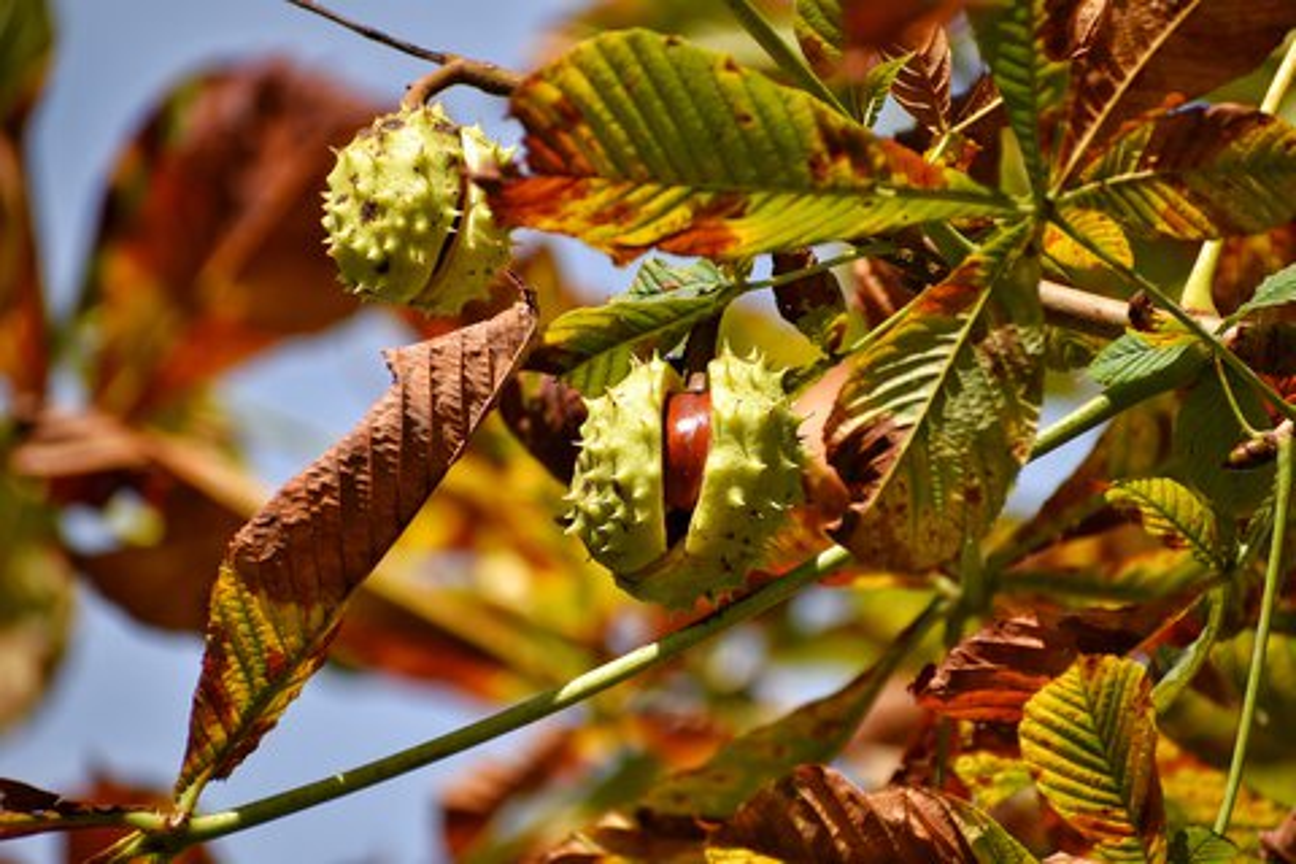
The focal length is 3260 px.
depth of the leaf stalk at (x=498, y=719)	683 mm
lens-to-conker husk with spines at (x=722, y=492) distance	696 mm
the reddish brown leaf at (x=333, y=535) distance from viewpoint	710 mm
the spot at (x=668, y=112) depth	622 mm
